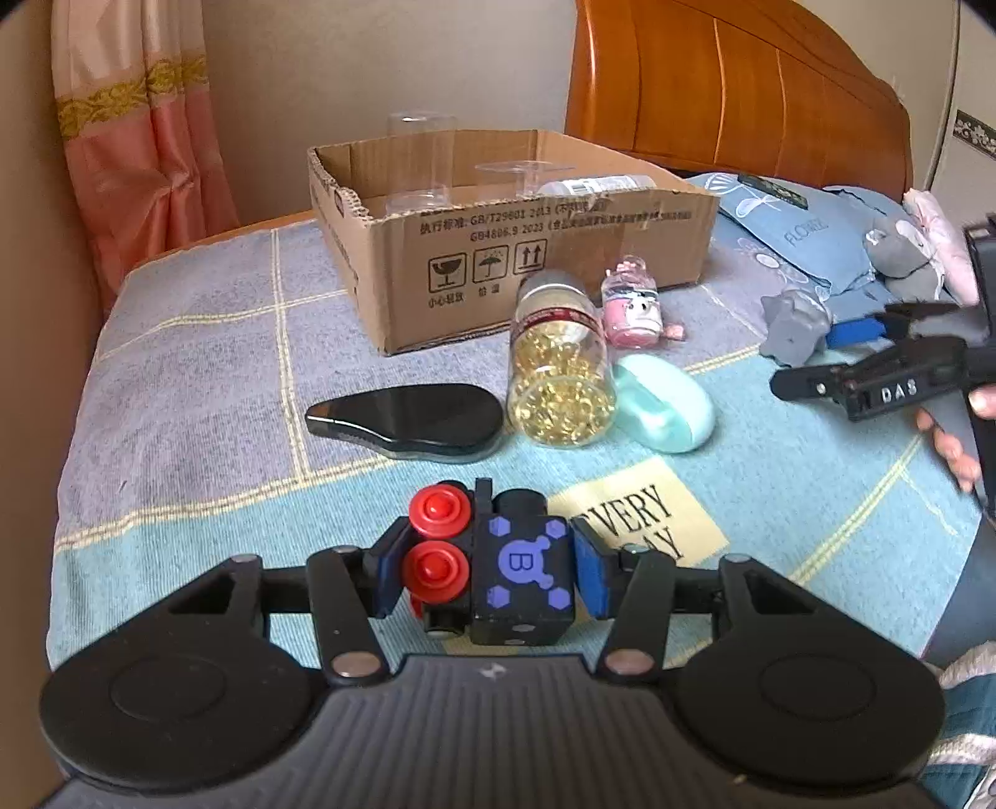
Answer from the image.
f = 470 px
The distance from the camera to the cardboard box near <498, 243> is 223mm.
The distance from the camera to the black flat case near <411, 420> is 193mm.
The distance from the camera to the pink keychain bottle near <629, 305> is 242mm.
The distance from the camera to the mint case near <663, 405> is 195mm.
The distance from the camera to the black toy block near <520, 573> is 123mm.
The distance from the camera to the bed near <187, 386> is 210mm.
